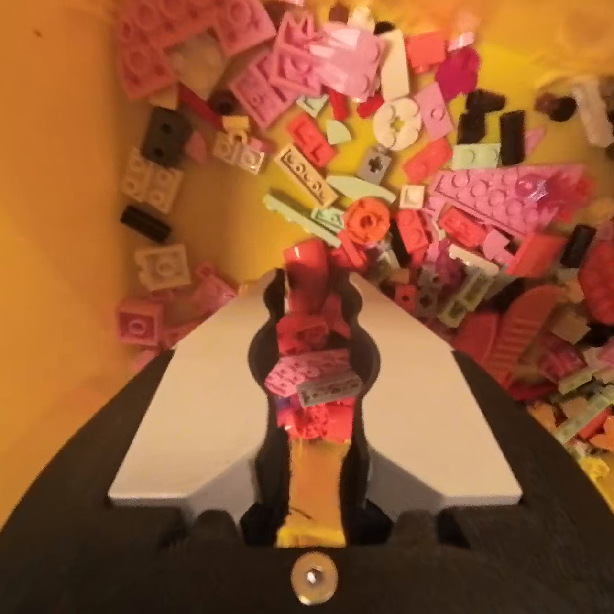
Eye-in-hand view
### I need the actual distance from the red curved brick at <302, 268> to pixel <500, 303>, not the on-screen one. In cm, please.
8.6

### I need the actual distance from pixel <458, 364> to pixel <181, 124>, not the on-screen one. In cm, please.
10.8

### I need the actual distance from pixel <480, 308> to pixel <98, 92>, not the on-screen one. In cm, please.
15.4

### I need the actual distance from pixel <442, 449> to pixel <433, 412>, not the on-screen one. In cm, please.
0.9

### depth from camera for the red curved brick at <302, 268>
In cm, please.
14.3

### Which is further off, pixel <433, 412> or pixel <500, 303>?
pixel <500, 303>

